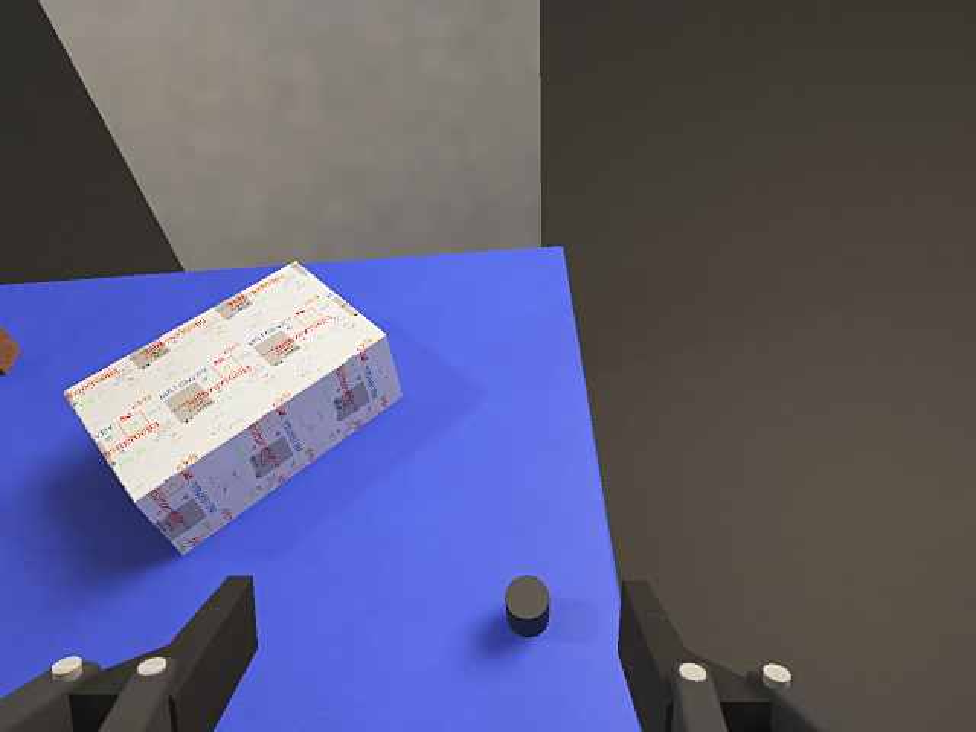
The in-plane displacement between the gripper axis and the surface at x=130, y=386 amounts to 184 millimeters left and 1 millimeter up.
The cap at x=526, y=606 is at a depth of 295 millimeters.
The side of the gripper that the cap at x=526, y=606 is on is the right.
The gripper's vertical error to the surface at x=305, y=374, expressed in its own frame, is 9 millimeters up.
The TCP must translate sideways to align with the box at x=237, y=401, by 120 millimeters left.
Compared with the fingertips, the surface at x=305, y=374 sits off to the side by 87 millimeters left.
